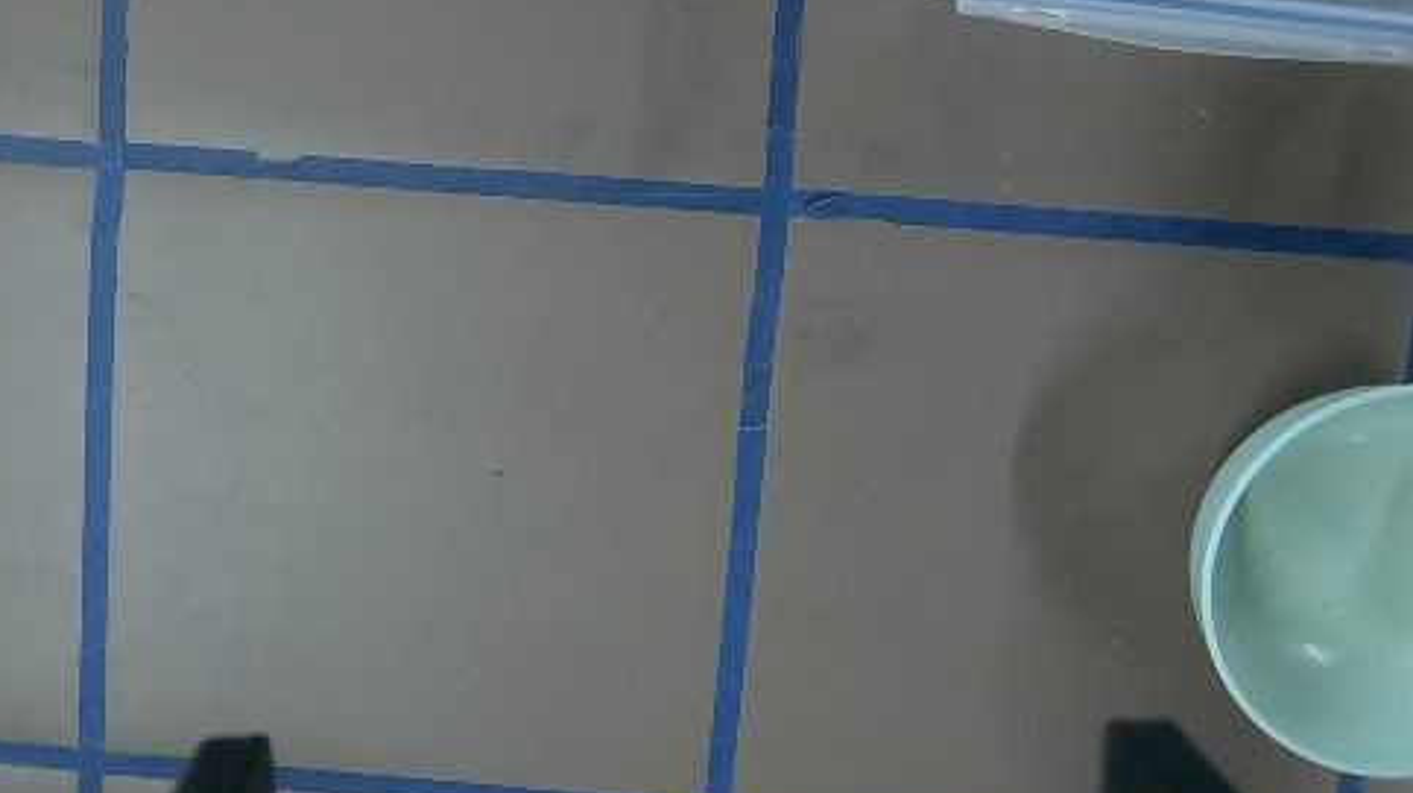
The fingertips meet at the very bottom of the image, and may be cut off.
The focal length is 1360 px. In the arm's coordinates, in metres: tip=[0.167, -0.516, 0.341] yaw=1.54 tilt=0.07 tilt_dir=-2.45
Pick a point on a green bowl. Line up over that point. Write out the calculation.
Green bowl: at (1350, 539)
Going straight down, the gripper lands at: (655, 367)
Gap right in the picture ≈ 0.251 m
Gap up in the picture ≈ -0.067 m
Picture right, in the arm's axes = (cos(yaw), sin(yaw)) = (cos(1.54), sin(1.54)) = (0.031, 1.000)
Picture up, in the arm's axes = (-sin(yaw), cos(yaw)) = (-1.000, 0.031)
Move = gap right · picture right + gap up · picture up = 0.251 · (0.031, 1.000) + (-0.067) · (-1.000, 0.031) = (0.075, 0.249) m
Target = tip + move = (0.167, -0.516) + (0.075, 0.249) = (0.242, -0.267) m
Distance to move = √(0.075² + 0.249²) = 0.260 m
Lined up before the move (within 0.02 m)? 0.260 ≥ 0.02, so no
